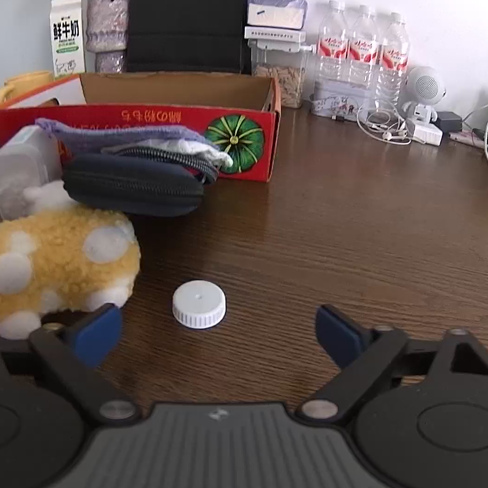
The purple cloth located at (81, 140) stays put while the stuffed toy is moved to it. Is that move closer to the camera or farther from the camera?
farther
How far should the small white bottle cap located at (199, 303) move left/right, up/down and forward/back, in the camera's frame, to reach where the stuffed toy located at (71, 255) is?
left by 60 millimeters / up by 28 millimeters / back by 30 millimeters
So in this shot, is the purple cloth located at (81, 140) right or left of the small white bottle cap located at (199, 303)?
left
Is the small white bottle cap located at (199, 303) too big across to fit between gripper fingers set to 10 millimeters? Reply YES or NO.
YES
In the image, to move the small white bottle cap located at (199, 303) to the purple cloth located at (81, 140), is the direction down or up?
up
